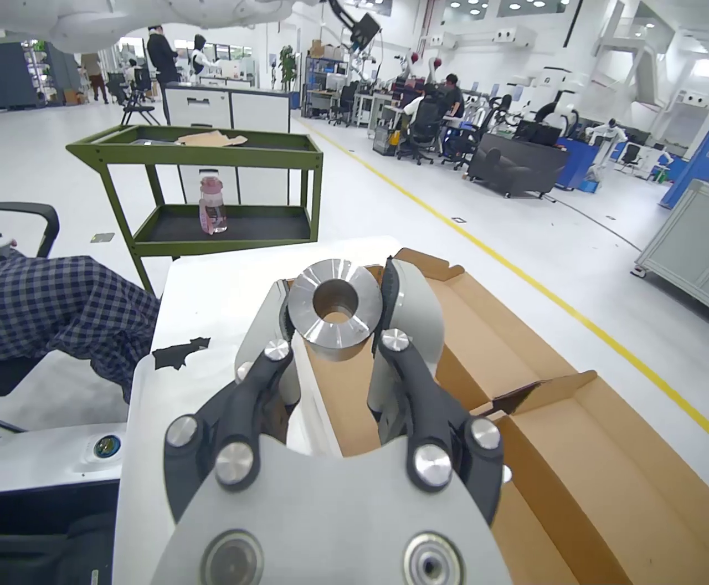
Give me the depth of the surface at <489, 49>.
A) 812 cm B) 475 cm
B
Which is the far one, the green cart at <210, 183> or the surface at <136, 191>?
A) the green cart at <210, 183> B) the surface at <136, 191>
B
Distance, the green cart at <210, 183> to the surface at <136, 191>?
A) 177 cm B) 95 cm
A
From the camera, how far is the surface at <307, 427>?
A) 16 cm B) 35 cm
B
Please identify which of the surface at <347, 85> and the surface at <243, 235> is nearest the camera.
A) the surface at <243, 235> B) the surface at <347, 85>
A
I need the actual distance from the surface at <307, 427> to the surface at <489, 49>, not the on-screen one.
A) 221 cm B) 395 cm C) 124 cm D) 706 cm
D
Let me know the depth of the surface at <432, 133>.
A) 373 cm B) 244 cm
A
